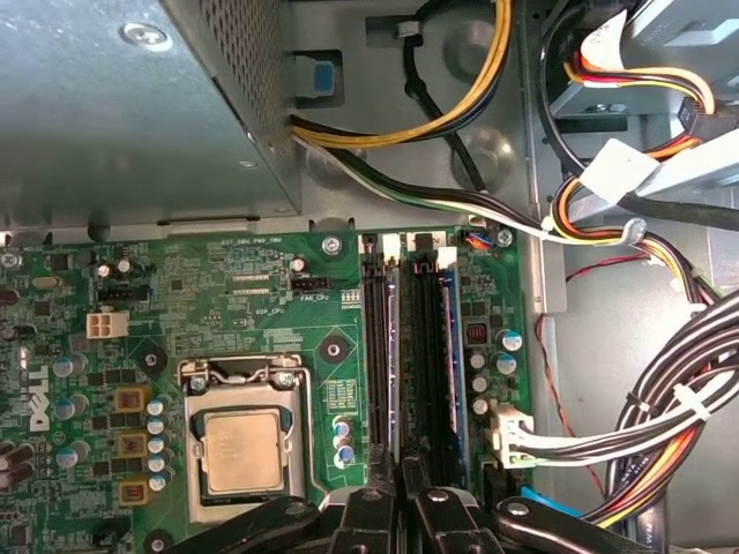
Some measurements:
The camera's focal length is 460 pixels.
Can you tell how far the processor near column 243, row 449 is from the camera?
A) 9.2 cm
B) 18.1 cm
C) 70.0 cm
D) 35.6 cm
B

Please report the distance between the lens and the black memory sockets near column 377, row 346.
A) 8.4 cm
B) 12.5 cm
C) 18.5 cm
C

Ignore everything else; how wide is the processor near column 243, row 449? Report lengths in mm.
32 mm

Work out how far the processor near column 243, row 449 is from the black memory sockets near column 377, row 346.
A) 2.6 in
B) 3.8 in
A

